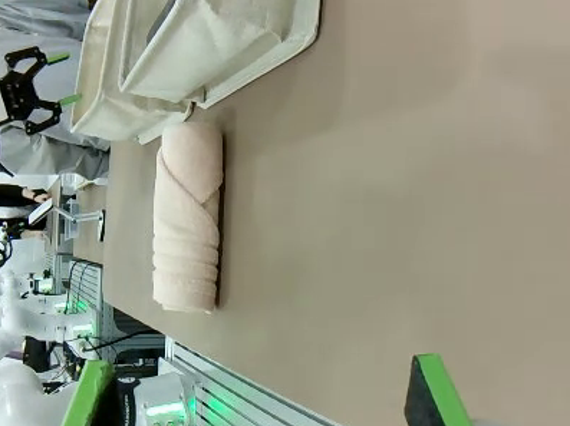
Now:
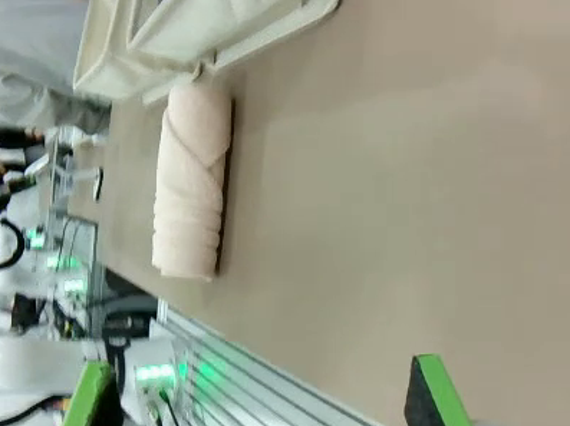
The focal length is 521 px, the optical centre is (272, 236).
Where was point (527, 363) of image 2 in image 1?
[516, 372]
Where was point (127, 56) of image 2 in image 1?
[120, 98]
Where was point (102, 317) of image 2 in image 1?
[112, 357]
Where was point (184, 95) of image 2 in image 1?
[177, 134]
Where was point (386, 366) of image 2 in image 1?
[382, 386]
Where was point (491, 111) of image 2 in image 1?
[466, 129]
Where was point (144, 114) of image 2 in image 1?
[140, 154]
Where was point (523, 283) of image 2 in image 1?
[506, 294]
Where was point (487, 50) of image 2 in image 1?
[458, 70]
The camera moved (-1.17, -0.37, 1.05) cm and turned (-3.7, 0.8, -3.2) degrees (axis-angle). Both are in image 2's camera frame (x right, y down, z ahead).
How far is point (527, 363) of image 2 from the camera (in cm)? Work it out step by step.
In image 1: (516, 372)
Lens distortion: too large to triangulate
Depth ≈ 24.9 cm
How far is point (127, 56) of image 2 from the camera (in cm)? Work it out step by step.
In image 1: (120, 98)
Lens distortion: too large to triangulate
Depth ≈ 62.2 cm
